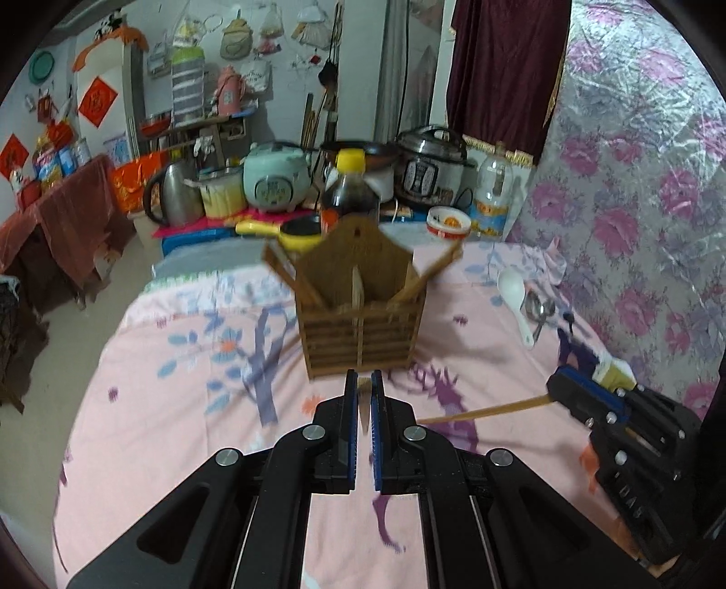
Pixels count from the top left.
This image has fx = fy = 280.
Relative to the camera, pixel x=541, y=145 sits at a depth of 51.6 cm.
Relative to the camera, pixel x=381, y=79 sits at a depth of 156.5 cm.
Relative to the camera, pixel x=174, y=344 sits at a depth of 38.7 cm.
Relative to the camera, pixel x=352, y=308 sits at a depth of 30.5 cm.
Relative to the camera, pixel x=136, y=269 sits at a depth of 133.0 cm.
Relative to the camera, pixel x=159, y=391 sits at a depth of 31.2 cm.
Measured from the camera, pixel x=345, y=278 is 34.6 cm away.
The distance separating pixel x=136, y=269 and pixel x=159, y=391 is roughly 158.4 cm.
